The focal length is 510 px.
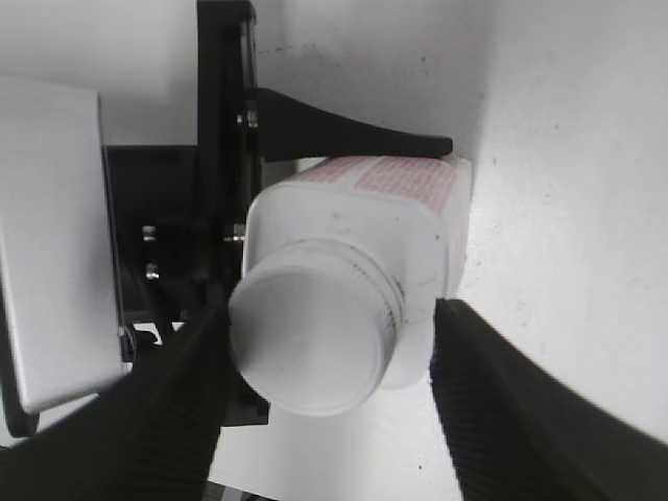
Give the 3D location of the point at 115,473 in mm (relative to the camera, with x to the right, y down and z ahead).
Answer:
(-26, 29, 61)

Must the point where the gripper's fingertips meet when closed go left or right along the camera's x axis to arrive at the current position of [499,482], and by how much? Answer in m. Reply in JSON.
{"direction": "right", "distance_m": 0.026}

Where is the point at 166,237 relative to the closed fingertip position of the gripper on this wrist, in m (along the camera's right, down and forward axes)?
(-0.051, -0.024, 0.037)

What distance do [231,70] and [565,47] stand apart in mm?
119

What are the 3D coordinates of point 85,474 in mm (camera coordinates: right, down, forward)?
(-29, 28, 60)

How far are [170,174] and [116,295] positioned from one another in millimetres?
62

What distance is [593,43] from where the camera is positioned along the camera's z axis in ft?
0.601

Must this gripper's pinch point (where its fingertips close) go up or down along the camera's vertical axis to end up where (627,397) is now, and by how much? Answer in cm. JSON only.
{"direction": "down", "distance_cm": 4.7}

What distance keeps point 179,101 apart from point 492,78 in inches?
5.42

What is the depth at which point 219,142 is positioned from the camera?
0.559 ft

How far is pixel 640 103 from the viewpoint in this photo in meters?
0.186

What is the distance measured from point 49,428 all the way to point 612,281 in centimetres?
20.6

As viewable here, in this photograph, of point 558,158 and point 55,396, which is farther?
point 558,158

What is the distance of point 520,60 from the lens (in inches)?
7.53

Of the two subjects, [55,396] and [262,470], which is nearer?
[55,396]

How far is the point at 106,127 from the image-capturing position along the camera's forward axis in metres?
0.252

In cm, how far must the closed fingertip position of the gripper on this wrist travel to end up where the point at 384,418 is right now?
16.6

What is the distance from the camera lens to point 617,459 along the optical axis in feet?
0.205

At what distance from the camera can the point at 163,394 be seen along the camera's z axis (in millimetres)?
80

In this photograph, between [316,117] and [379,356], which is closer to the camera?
[379,356]

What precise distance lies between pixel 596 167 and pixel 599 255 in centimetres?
3.7

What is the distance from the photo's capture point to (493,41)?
0.629ft

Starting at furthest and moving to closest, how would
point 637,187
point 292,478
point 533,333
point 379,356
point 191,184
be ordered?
point 292,478 > point 533,333 > point 637,187 > point 191,184 > point 379,356

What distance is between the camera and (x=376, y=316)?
104 mm

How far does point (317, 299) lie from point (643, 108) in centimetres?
15.1

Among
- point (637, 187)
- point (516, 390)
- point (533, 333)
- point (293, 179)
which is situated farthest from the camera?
point (533, 333)

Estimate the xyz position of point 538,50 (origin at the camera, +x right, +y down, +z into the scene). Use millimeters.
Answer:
(74, -66, 189)
